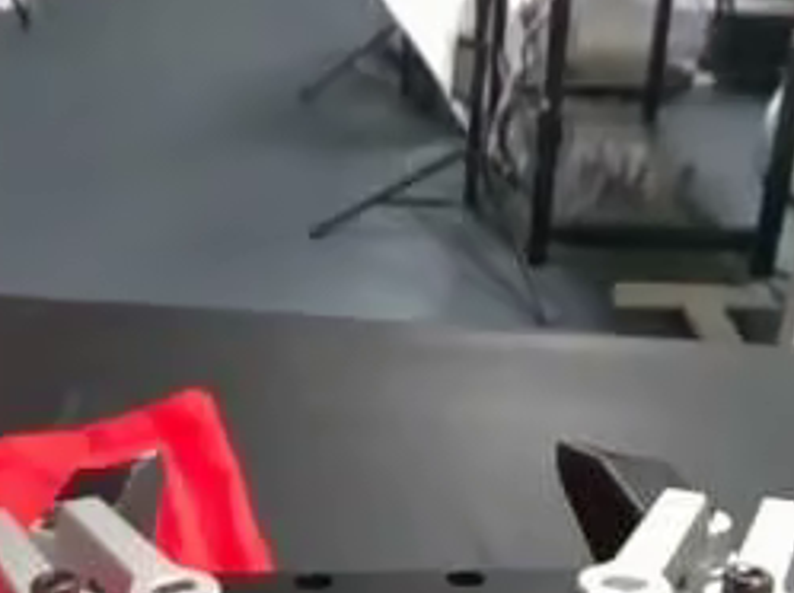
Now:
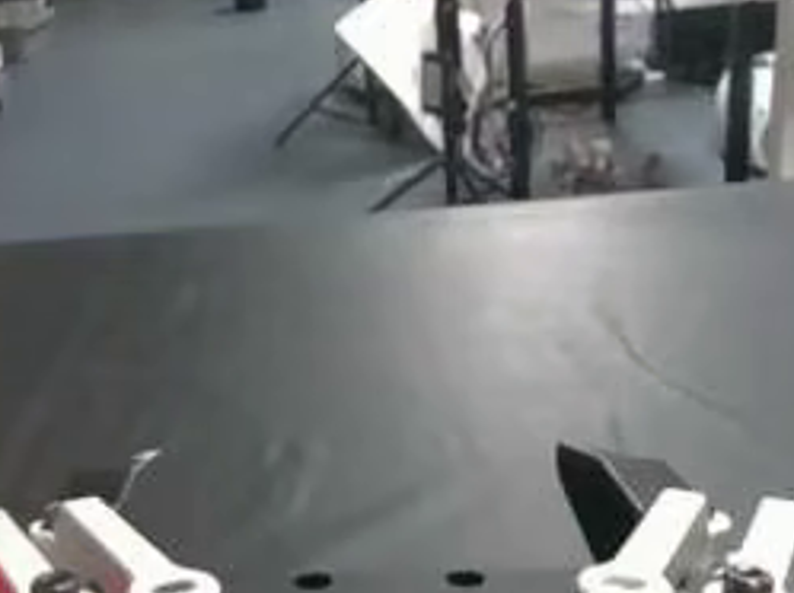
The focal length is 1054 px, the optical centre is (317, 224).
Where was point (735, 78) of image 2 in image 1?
[788, 102]
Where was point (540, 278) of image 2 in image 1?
[489, 464]
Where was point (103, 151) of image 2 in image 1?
[124, 83]
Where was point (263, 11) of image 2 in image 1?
out of view
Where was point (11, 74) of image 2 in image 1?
out of view
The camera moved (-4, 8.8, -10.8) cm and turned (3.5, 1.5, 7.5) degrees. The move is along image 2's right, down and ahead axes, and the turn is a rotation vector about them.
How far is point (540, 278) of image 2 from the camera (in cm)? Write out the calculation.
Match in image 1: (489, 464)
Lens distortion: small
Without the rotation = (489, 464) rotated by (-3.5, -1.5, -7.5) degrees = (498, 508)
Shift in y = 508 − 278 = 230 px
Pixels from centre = 508 − 224 = 284 px
Depth = (focal length × move down − pixels from centre × move ahead) / shift = (1054 × 8.8 − 284 × (-10.8)) / 230 = (9275.2 − (-3067.2)) / 230 = 12342.4 / 230 = 53.7 cm
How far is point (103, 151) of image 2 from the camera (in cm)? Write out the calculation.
Match in image 1: (124, 83)
Lens distortion: small
Without the rotation = (124, 83) rotated by (-3.5, -1.5, -7.5) degrees = (84, 175)
Shift in y = 175 − 151 = 24 px
Pixels from centre = 175 − 224 = -49 px
Depth = (focal length × move down − pixels from centre × move ahead) / shift = (1054 × 8.8 − (-49) × (-10.8)) / 24 = (9275.2 − 529.2) / 24 = 8746 / 24 = 364.4 cm
